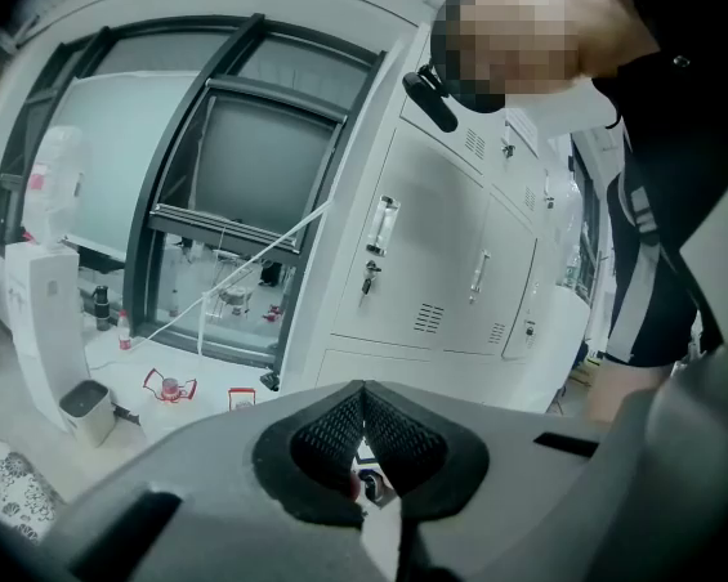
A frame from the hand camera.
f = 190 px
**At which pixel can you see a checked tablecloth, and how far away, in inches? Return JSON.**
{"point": null, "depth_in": null}

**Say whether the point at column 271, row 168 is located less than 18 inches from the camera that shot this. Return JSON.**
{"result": false}

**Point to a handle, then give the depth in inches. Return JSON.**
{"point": [385, 223], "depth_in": 13.8}

